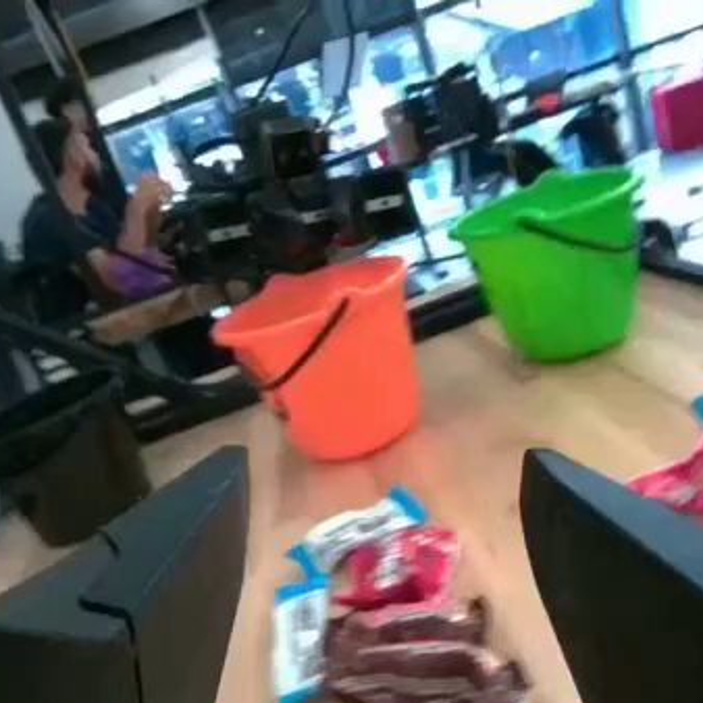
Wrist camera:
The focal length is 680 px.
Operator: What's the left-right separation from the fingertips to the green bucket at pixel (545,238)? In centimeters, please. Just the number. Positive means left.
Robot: -14.5
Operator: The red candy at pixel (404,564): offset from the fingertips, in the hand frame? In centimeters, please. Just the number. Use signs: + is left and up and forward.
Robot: (-2.5, -17.4, +21.6)
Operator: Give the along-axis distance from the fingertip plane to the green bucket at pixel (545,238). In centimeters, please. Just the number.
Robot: 41.8
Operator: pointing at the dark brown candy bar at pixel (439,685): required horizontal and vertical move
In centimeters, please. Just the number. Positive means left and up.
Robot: (-3.3, -17.1)
